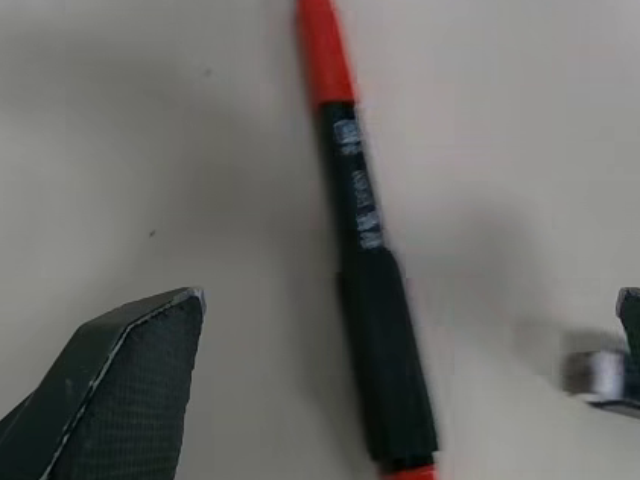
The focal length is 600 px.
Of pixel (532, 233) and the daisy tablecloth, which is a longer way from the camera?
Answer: Not in the image.
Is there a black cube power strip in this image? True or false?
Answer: False.
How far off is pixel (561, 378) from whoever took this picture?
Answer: 13.8 cm.
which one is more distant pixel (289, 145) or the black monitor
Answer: Not in view.
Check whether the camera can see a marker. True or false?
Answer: True.
